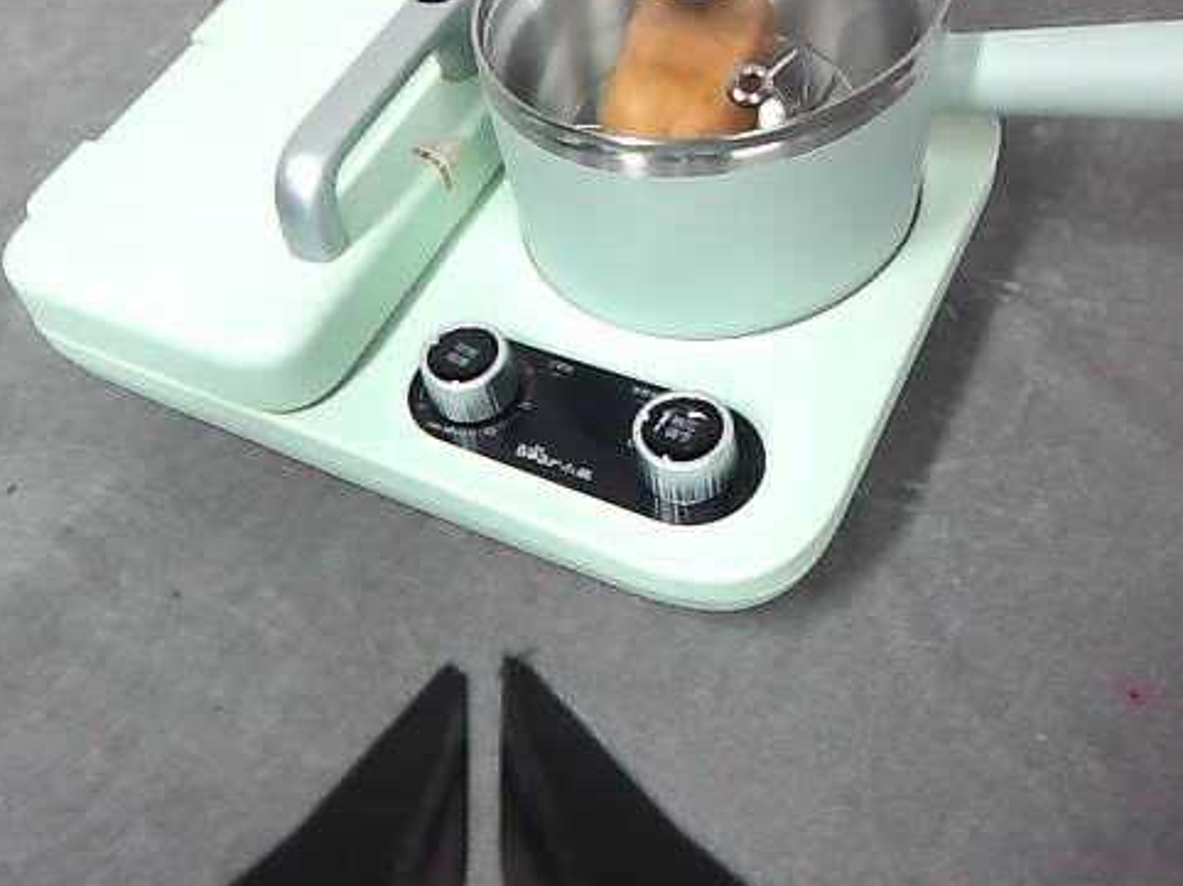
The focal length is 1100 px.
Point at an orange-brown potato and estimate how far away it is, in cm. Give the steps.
Location: (685, 47)
Edges: (619, 60), (769, 60)
Span in the image = 769 - 619 = 150 px
Real span ≈ 4.9 cm
Distance from the camera = focal length × real span / span in the image = 1100 × 4.9 / 150 = 35.9 cm
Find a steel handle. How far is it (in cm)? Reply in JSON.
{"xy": [428, 28], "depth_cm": 42.7}
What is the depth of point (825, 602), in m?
0.393
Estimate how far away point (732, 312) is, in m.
0.389
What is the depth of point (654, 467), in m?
0.355
